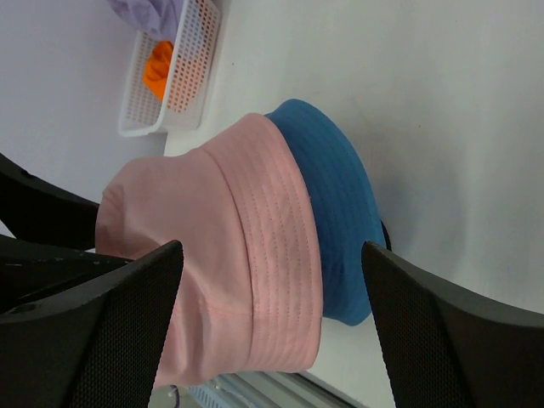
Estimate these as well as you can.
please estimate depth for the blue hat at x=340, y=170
The picture puts the blue hat at x=340, y=170 at a depth of 25.3 cm.

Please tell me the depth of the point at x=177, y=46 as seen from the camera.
Looking through the camera, the point at x=177, y=46 is about 65.1 cm away.

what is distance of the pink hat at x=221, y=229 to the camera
The pink hat at x=221, y=229 is at a depth of 22.9 cm.

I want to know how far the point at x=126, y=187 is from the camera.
The depth at the point at x=126, y=187 is 23.9 cm.

